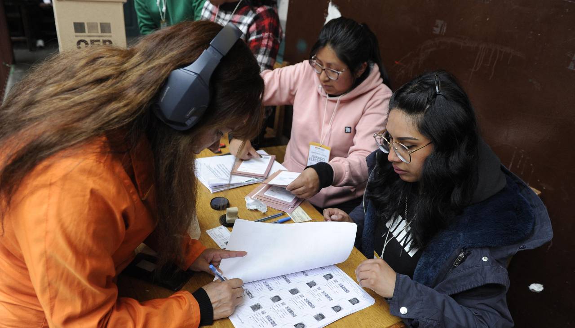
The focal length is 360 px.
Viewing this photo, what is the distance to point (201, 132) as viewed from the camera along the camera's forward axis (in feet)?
2.79

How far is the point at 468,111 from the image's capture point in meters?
1.14

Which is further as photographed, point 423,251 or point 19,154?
point 423,251

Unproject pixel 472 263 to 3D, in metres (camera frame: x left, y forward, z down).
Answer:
(-0.54, 1.05, 0.29)

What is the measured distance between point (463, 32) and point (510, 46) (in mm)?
259

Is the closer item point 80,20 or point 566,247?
point 566,247

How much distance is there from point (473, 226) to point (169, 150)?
3.00 feet

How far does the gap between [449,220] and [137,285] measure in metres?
0.98

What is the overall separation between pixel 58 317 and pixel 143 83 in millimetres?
478

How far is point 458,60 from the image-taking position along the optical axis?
6.27ft

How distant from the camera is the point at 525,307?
194 centimetres

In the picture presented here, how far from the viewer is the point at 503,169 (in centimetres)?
126

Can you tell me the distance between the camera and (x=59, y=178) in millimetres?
659

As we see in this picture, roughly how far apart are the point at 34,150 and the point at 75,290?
0.27 metres

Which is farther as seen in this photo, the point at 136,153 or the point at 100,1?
the point at 100,1

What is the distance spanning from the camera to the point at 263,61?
2527mm

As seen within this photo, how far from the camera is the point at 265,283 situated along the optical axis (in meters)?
1.06

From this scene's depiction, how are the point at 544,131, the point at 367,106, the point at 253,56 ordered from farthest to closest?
the point at 367,106, the point at 544,131, the point at 253,56

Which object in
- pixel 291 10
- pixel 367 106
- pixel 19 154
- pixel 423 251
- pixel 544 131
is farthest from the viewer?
pixel 291 10

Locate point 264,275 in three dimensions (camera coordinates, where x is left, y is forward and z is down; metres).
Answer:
(0.07, 1.06, 0.33)

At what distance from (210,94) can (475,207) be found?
2.93ft

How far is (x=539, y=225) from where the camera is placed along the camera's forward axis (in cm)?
110

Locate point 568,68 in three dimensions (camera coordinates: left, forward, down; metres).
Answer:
(-1.16, 1.49, -0.39)
